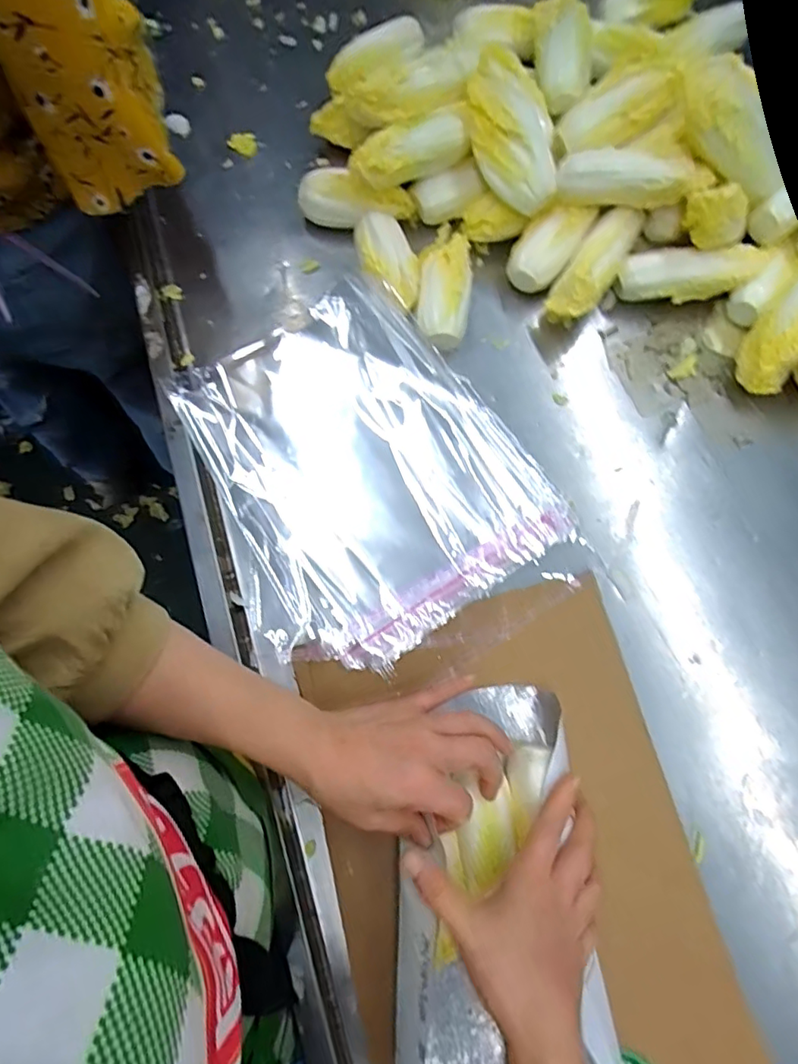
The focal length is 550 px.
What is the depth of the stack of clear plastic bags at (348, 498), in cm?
49.8
